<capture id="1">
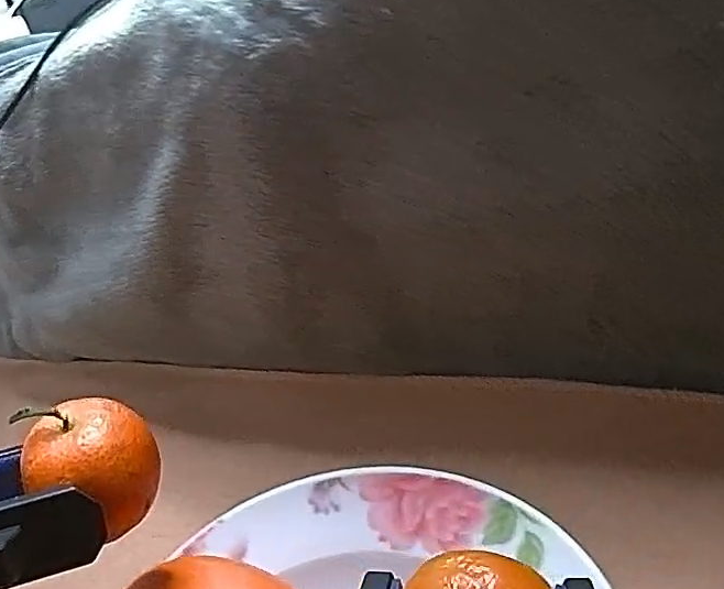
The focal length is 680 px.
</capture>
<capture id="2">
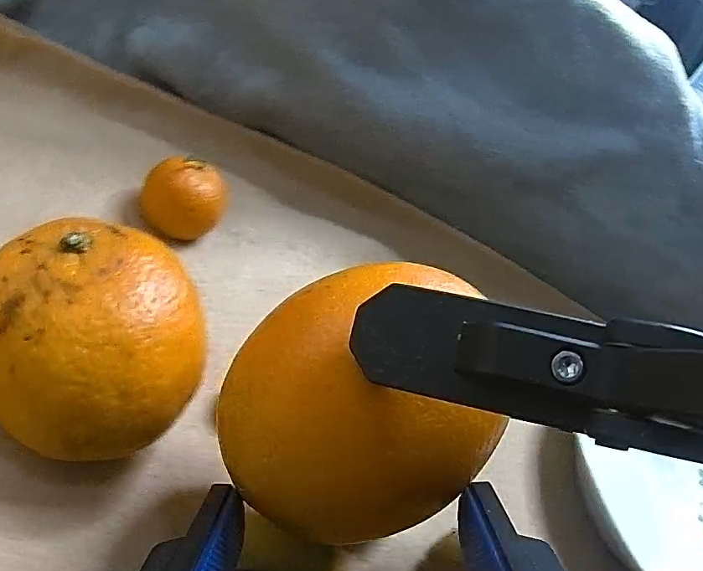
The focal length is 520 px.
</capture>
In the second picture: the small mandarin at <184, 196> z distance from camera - 0.199 meters
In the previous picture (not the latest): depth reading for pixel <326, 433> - 0.279 meters
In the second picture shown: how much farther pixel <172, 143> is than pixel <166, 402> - 0.124 meters
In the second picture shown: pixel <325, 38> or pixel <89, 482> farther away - pixel <325, 38>
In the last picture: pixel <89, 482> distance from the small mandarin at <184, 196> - 0.117 meters
